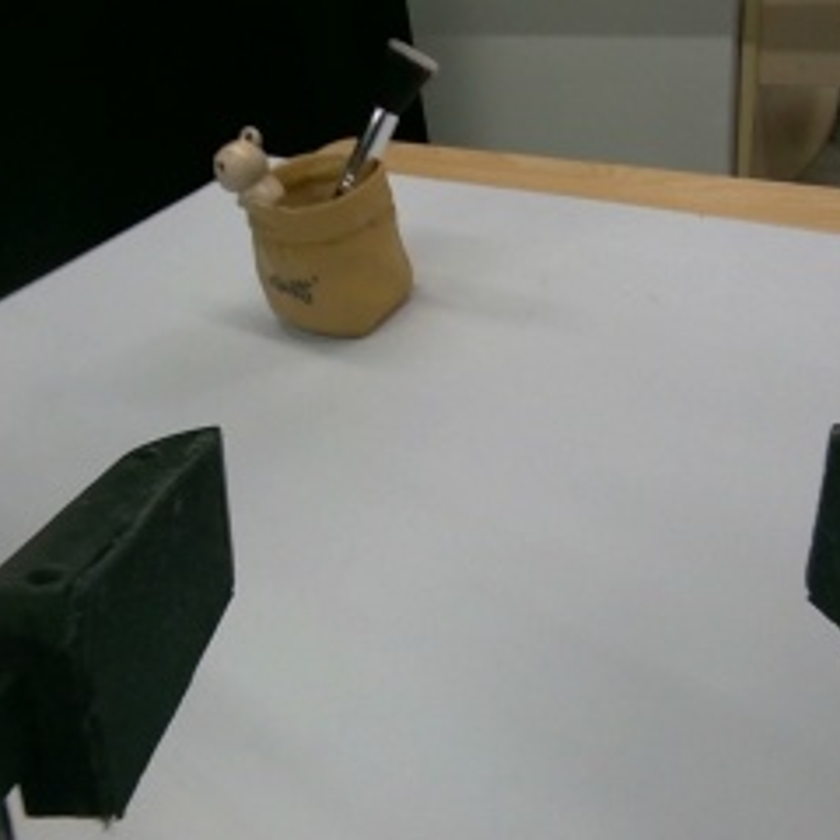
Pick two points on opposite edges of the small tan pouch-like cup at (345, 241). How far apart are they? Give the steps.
Actual size: about 7.8 cm
Edges: (255, 266), (397, 228)
Size in the image = sqrt((397 - 255)^2 + (266 - 228)^2) = 147 px
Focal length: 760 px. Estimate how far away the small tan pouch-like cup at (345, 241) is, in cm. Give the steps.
Distance from the camera = focal length * actual size / size in the image = 760 * 7.8 / 147 = 40.3 cm
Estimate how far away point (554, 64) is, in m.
1.553
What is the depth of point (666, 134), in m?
1.518
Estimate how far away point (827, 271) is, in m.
0.377
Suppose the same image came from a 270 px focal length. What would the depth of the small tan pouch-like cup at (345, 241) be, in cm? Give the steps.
Distance from the camera = focal length * actual size / size in the image = 270 * 7.8 / 147 = 14.3 cm
